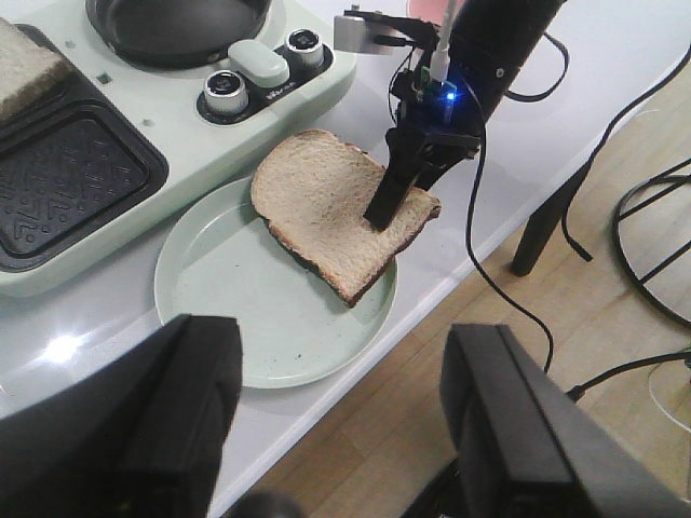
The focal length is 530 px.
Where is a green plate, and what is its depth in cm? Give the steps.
Location: (221, 267)
Opposite edges: (168, 237), (363, 349)
Size in pixels = sqrt((363 - 168)^2 + (349 - 237)^2) = 225 px
True size: about 17.5 cm
Distance = focal length * true size / size in pixels = 530 * 17.5 / 225 = 41.2 cm
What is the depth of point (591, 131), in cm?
51.8
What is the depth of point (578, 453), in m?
0.075
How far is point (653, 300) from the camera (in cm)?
127.9
